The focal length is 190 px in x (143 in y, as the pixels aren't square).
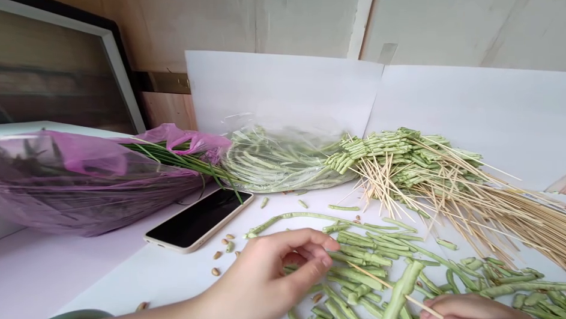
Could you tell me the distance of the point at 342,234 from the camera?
0.894ft

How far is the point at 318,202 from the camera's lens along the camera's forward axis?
360mm

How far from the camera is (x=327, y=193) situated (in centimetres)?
39.9

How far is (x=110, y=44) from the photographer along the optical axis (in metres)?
0.516

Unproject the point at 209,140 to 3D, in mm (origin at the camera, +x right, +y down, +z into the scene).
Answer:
(-145, -50, 392)

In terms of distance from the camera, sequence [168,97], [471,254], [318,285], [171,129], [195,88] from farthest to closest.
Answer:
1. [168,97]
2. [195,88]
3. [171,129]
4. [471,254]
5. [318,285]

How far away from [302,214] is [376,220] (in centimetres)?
12.8

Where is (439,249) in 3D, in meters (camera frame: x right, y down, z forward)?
(0.230, 0.175, 0.248)

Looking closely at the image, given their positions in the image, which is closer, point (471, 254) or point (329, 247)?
point (329, 247)

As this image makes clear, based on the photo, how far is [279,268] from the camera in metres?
0.147

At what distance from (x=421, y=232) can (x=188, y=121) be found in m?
0.720

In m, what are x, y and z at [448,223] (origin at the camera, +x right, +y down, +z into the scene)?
(0.298, 0.153, 0.304)

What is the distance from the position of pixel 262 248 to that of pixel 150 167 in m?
0.220

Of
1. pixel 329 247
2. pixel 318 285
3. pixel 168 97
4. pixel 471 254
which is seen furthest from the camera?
pixel 168 97

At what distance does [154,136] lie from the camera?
41.4 cm

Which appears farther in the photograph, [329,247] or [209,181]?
[209,181]

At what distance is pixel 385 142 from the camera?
0.381 m

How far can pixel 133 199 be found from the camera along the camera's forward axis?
278 mm

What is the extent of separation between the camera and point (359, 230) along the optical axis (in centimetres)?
28.0

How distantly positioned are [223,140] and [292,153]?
0.156 meters

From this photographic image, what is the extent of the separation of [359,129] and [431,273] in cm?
40.7

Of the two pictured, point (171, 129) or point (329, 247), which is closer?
point (329, 247)

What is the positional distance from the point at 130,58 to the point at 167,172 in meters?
0.561
